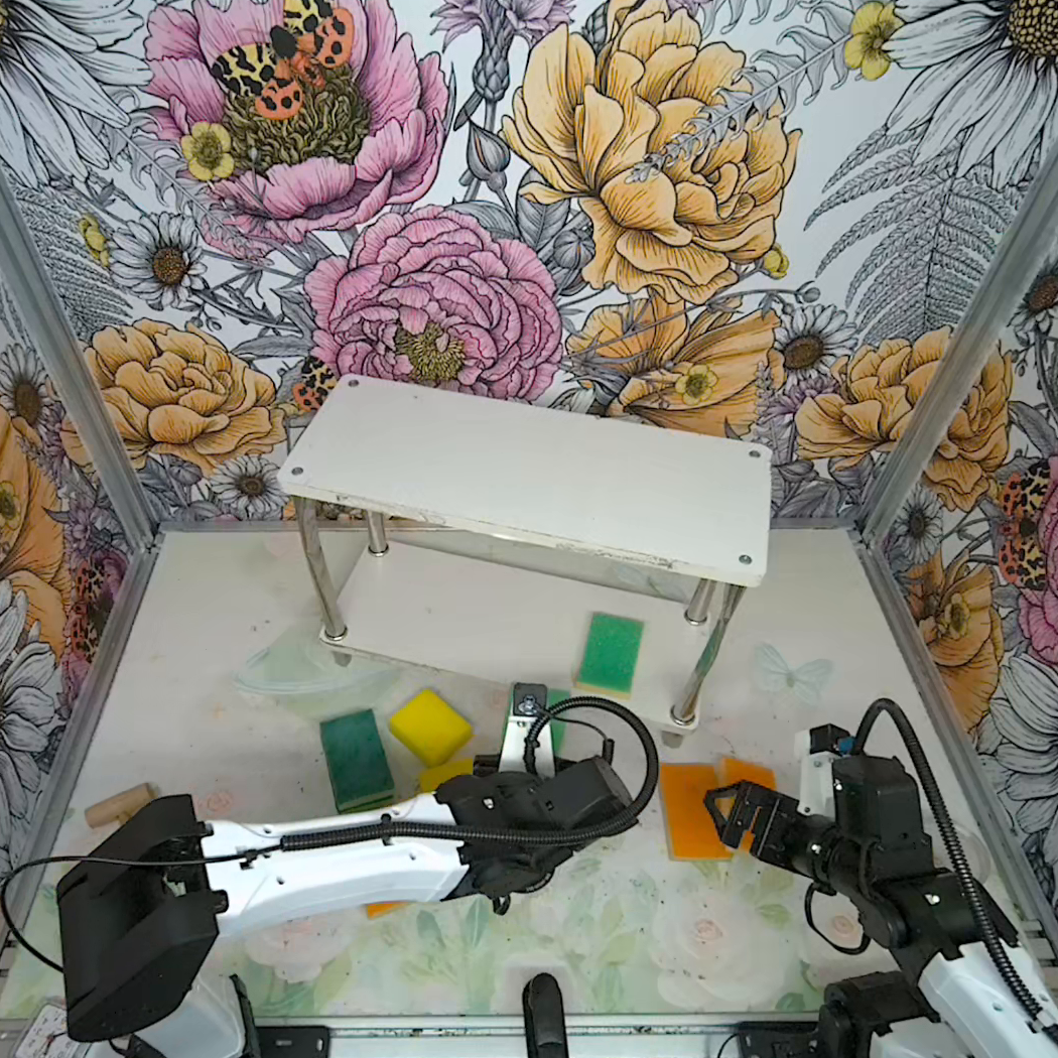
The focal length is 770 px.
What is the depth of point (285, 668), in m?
1.069
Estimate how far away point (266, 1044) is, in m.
0.759
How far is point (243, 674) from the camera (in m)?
1.063
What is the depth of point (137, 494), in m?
1.214
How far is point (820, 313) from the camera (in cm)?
101.7
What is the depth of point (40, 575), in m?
0.993
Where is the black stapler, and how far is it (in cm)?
(543, 999), 76.4 cm
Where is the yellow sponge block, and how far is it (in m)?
(436, 734), 0.992 m
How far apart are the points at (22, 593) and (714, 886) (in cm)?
90.6
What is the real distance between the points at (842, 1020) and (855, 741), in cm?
24.4
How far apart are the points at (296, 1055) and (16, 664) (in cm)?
57.0
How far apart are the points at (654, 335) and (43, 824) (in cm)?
102.0
